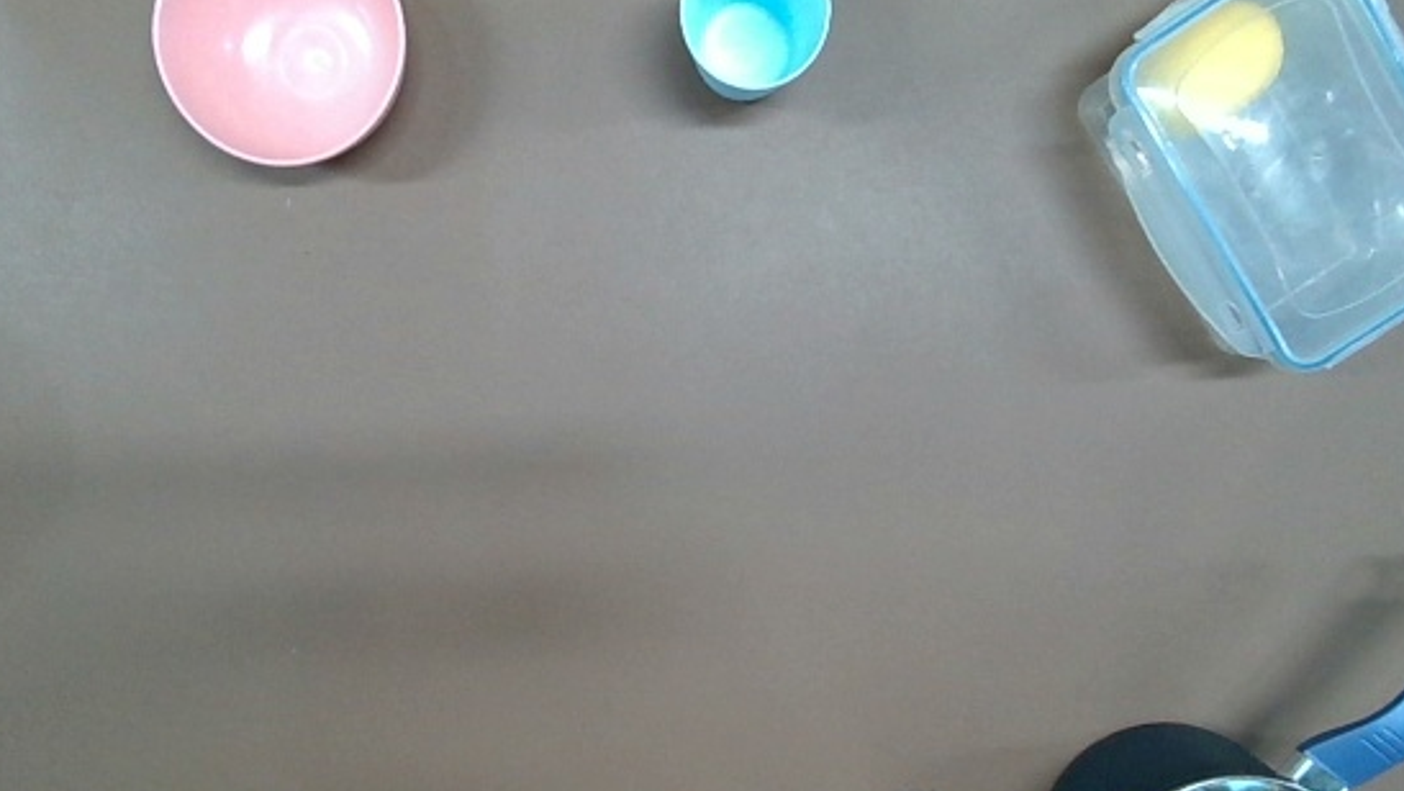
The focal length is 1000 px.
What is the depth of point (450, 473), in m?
0.61
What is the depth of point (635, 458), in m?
0.61
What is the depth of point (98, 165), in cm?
58.4
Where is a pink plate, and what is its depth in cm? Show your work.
Position in the image: (281, 39)
Endpoints: (152, 34), (404, 34)
Size in the image = 404 − 152 = 252 px
Actual size ≈ 13.3 cm
Distance from the camera = focal length × actual size / size in the image = 1000 × 13.3 / 252 = 52.8 cm
